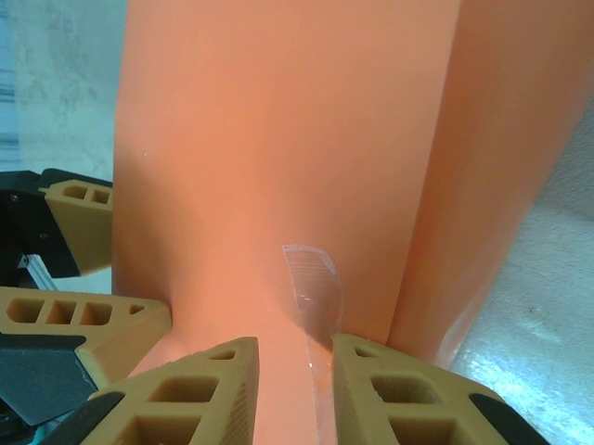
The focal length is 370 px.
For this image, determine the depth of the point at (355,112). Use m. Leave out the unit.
0.082

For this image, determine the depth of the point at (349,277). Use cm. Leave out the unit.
9.0

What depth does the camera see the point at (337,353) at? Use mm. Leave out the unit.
83

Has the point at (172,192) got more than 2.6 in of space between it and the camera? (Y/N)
Y

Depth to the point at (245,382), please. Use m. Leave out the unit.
0.073

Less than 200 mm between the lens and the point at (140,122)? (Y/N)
Y

